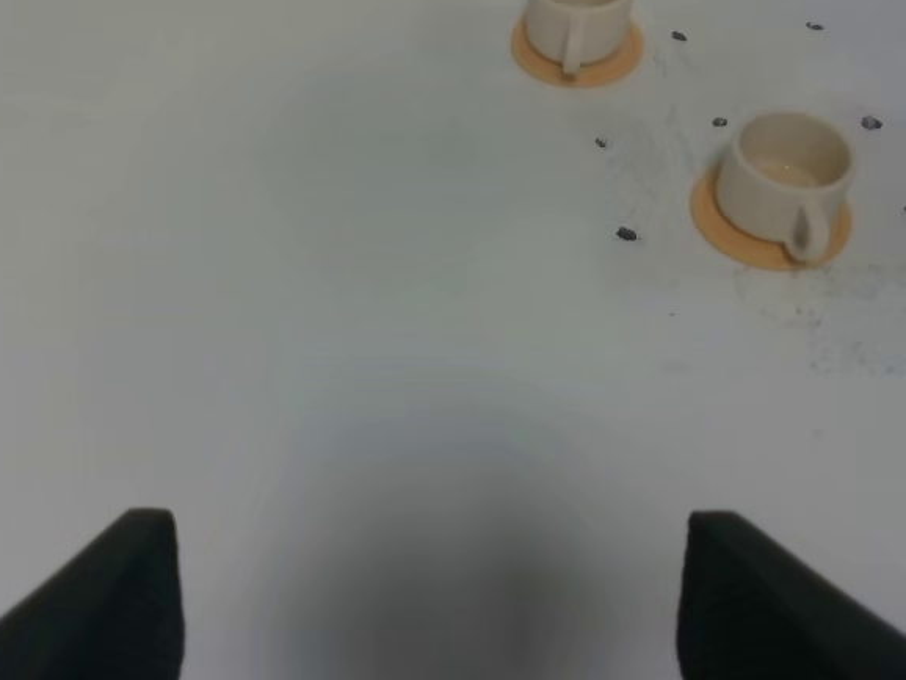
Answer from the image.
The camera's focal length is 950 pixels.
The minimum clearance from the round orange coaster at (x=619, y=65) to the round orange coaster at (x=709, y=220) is 0.082 meters.
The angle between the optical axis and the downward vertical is 34°.
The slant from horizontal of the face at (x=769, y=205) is 87°.
